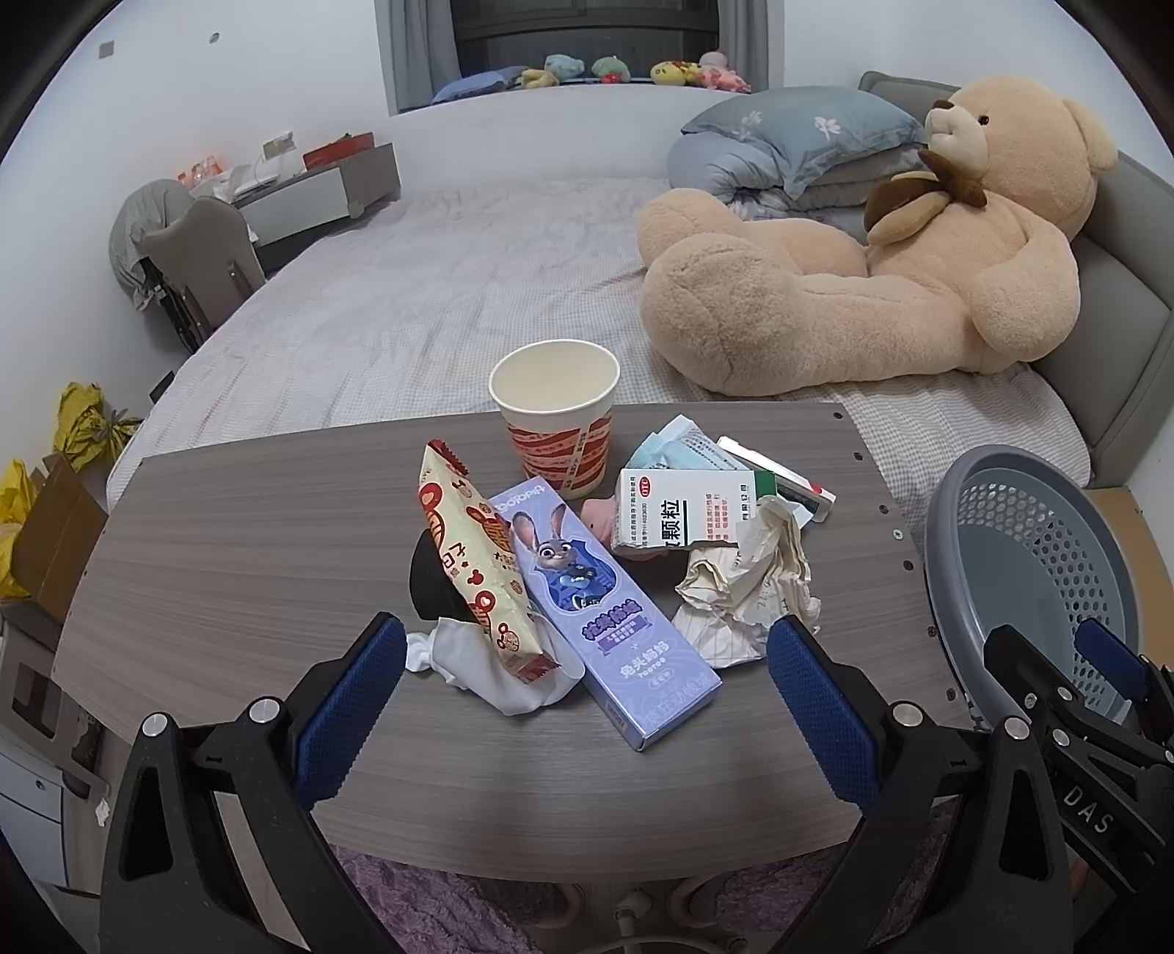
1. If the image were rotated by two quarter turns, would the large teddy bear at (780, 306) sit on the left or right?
left
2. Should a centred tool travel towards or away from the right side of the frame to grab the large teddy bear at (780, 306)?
towards
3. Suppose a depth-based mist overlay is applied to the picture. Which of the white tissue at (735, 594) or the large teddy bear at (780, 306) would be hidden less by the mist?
the white tissue
